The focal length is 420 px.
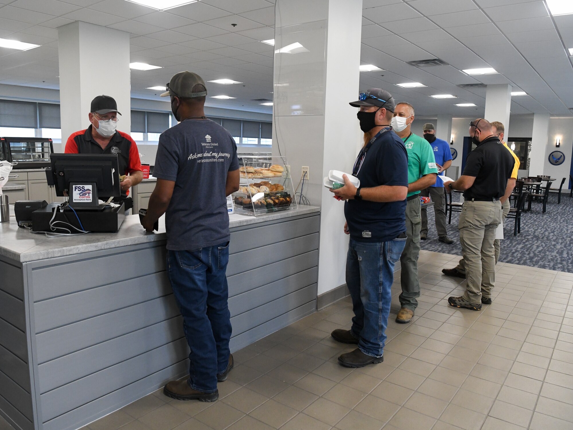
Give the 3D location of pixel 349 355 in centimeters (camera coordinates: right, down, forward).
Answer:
(40, 89, 264)

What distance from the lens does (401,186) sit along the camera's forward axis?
2.42 metres

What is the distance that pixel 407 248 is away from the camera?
335cm

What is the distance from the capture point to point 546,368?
2677 millimetres

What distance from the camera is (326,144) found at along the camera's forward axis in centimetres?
337

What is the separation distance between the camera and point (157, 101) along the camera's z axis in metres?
14.6

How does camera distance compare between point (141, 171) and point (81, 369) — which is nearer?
point (81, 369)

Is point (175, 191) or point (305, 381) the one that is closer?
point (175, 191)

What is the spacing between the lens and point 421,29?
17.8 ft

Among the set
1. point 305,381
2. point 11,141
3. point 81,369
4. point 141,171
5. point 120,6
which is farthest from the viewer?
point 11,141

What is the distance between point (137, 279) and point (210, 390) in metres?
0.70

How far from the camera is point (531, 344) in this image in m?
3.02

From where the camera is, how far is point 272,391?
233 cm

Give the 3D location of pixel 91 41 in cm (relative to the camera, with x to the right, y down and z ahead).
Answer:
(-264, -236, 567)

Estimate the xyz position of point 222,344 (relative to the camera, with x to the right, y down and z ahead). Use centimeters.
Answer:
(-36, 73, 235)

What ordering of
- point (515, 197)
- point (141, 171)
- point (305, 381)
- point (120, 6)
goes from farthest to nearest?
point (515, 197)
point (120, 6)
point (141, 171)
point (305, 381)

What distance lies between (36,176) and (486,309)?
5.96 meters

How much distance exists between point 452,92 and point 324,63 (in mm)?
8696

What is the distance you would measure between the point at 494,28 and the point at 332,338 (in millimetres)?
4598

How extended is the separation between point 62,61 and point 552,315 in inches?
258

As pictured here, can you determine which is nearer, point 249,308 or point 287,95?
point 249,308

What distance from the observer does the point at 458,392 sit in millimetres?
2370

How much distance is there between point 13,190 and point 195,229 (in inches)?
178
